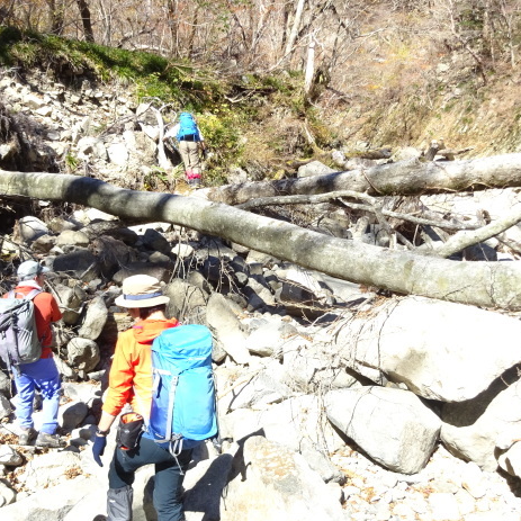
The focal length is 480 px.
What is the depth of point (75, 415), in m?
4.410
